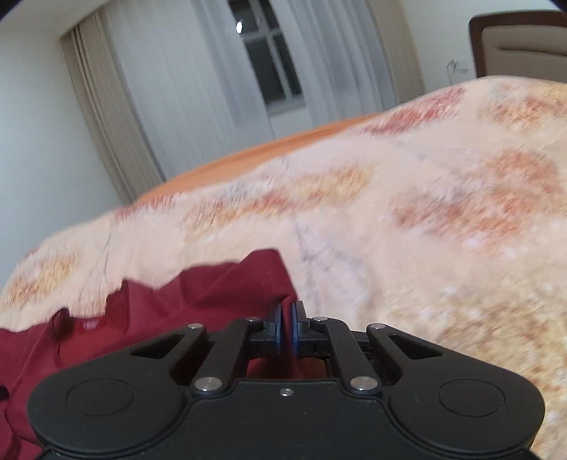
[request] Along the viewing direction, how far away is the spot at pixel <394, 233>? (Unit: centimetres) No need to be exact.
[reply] 22 centimetres
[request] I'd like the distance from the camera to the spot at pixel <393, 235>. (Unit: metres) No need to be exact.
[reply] 0.22 metres
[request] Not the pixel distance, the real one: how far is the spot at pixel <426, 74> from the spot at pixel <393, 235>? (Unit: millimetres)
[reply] 2585 millimetres
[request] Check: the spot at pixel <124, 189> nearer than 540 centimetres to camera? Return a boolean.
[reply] true
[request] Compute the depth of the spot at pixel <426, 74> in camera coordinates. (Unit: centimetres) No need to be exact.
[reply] 185 centimetres
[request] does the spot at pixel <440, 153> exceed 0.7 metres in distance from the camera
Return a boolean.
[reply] false
